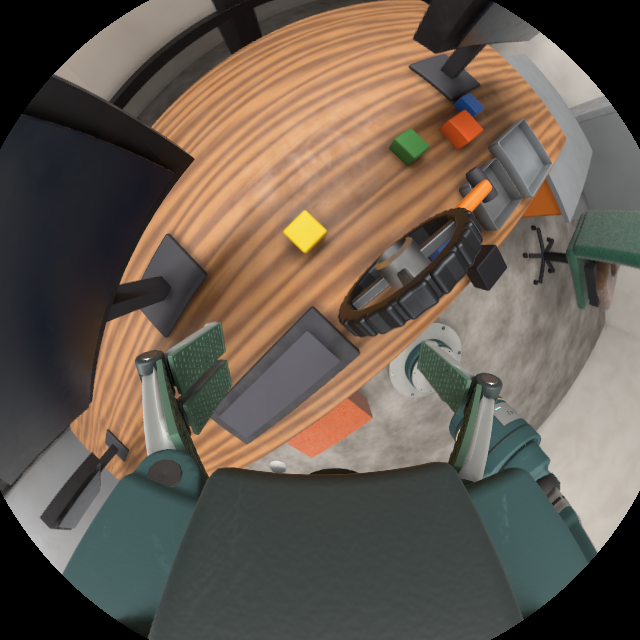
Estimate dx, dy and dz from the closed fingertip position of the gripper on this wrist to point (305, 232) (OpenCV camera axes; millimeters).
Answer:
(-29, -188, 200)

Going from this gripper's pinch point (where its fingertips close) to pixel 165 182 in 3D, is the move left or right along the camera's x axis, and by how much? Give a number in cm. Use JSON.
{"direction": "left", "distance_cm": 17.1}

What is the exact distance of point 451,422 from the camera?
0.76 metres

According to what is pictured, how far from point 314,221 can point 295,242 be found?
5.2cm

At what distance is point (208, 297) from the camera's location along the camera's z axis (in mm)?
455

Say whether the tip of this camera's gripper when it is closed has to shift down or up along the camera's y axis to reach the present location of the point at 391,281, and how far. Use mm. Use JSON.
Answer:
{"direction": "up", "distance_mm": 83}

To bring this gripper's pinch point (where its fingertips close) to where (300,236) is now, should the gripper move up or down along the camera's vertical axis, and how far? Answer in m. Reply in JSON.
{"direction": "up", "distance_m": 0.181}

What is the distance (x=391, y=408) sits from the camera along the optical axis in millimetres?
1469

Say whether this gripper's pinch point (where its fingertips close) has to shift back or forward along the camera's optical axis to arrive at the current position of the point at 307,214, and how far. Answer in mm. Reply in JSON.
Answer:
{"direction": "forward", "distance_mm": 190}

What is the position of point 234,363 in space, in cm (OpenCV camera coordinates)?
(-20.9, 10.7, 50.1)

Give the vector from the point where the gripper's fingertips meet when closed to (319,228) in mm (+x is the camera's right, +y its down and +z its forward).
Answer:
(-4, -195, 198)

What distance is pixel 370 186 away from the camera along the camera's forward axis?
1.280 feet

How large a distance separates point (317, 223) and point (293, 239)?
52mm

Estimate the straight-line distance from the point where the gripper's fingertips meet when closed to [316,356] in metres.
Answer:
0.29

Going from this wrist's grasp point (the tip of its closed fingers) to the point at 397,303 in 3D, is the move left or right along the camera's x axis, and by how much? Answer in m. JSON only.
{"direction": "right", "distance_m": 0.071}

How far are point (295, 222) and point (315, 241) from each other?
0.168 feet

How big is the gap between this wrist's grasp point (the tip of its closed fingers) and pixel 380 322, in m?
0.08

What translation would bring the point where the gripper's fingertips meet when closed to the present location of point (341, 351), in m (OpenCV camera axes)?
(0.044, 0.038, 0.293)

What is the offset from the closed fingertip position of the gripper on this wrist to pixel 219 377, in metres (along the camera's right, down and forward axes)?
(-0.083, 0.016, -0.015)

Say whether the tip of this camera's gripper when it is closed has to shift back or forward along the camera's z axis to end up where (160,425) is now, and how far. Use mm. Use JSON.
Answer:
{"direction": "back", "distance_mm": 117}
